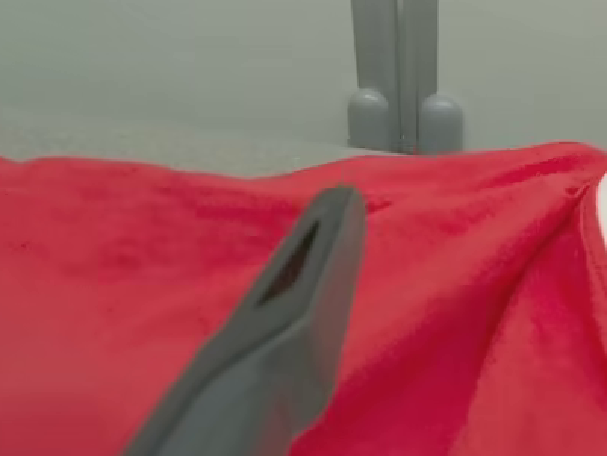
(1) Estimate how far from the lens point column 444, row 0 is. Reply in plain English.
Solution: Somewhere near 59.8 cm.
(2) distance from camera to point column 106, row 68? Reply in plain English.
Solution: The camera is 75.8 cm from point column 106, row 68.
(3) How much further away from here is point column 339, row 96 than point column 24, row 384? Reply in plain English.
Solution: Approximately 42.4 cm.
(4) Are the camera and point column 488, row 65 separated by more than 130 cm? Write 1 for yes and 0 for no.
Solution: 0
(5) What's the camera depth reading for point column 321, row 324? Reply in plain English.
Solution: Somewhere near 9.0 cm.
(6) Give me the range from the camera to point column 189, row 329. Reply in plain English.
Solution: That's 28.2 cm.
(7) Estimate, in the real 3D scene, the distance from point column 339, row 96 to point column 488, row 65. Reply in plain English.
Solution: roughly 14.3 cm
